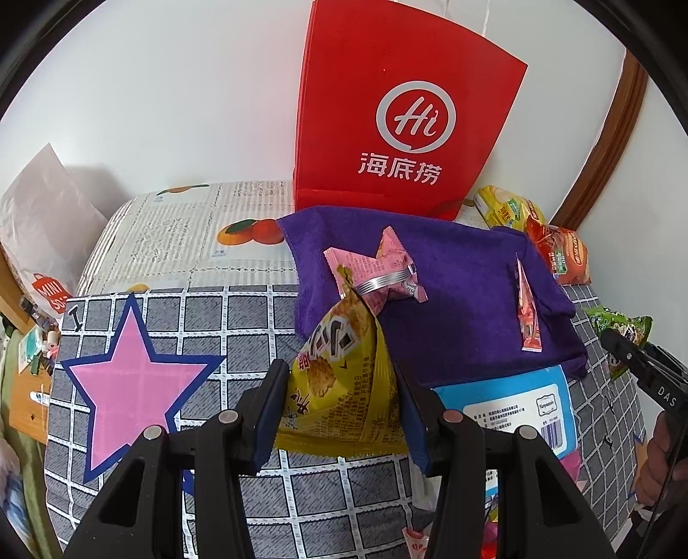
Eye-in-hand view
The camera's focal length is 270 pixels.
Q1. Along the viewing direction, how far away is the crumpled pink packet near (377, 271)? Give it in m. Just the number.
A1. 0.22

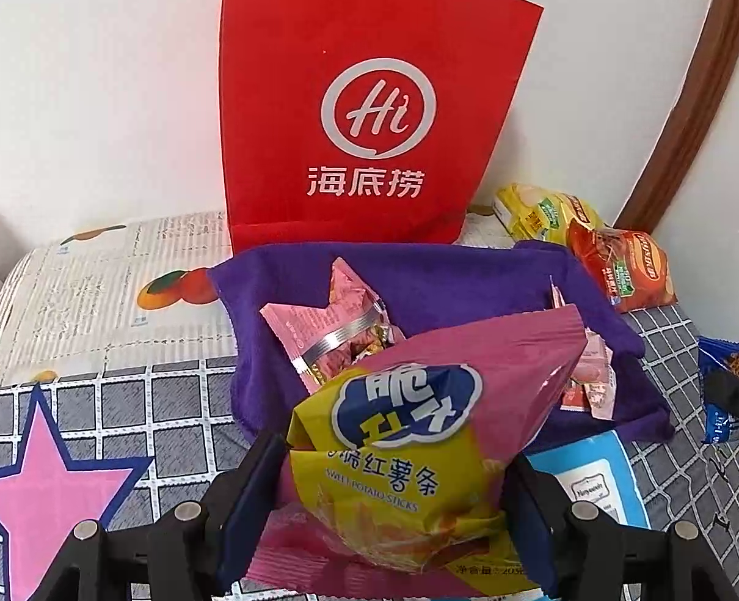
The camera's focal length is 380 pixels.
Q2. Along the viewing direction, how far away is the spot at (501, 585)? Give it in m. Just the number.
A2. 0.09

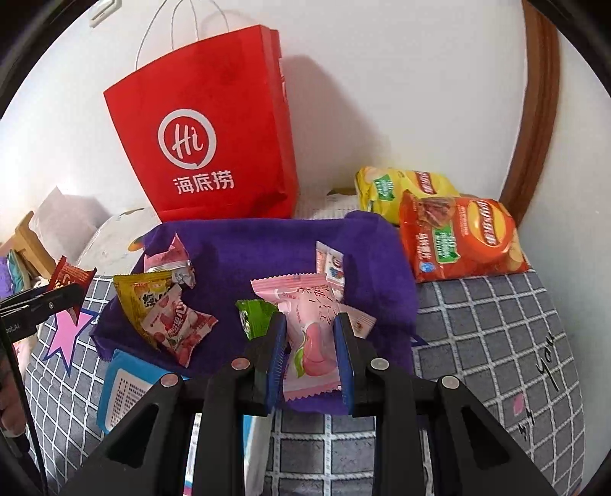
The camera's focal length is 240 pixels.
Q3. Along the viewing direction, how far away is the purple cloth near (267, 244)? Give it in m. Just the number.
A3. 0.30

